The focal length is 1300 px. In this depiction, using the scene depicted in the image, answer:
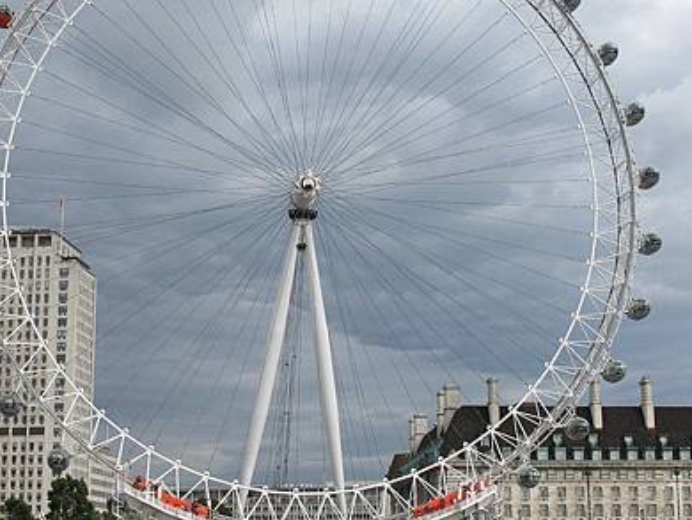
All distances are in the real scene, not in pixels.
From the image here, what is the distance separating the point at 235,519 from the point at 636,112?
30.4 metres

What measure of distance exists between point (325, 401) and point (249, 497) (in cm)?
760

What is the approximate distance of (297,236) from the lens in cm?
6877

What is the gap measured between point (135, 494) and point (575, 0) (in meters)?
35.6

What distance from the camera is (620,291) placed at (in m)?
69.9

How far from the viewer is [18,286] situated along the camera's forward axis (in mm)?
64982

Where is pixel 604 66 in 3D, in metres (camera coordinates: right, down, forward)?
(13.73, -10.29, 69.12)

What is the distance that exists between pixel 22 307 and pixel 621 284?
31478 millimetres

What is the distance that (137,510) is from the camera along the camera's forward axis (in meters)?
72.2

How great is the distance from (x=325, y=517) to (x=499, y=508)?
467 inches

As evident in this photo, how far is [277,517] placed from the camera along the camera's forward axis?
7050 centimetres

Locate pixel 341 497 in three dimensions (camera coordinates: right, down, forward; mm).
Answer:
(-244, 12700, 70040)

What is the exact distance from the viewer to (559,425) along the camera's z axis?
71.2 metres

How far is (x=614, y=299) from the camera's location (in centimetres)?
6992

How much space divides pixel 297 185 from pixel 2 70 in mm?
15894

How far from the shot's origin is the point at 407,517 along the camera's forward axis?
74.9m

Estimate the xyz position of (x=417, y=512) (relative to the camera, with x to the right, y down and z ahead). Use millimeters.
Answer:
(4120, 14461, 75400)

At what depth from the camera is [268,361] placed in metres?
67.2
